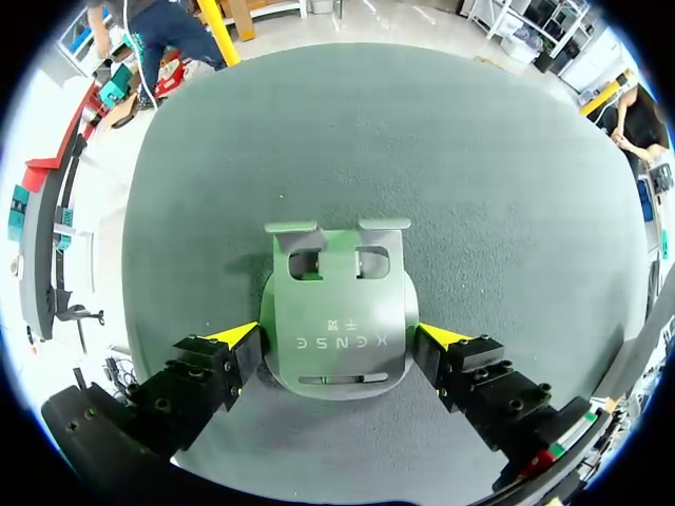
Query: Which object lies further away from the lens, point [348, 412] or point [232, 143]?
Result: point [232, 143]
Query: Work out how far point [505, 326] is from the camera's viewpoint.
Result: 11.1 cm
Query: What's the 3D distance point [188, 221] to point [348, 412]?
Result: 15.3 cm
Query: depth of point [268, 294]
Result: 11.1 cm
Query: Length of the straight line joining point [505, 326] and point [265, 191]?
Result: 17.5 cm
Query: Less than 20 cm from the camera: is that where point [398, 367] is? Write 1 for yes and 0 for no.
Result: 1
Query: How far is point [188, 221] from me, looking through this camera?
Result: 11.8 cm
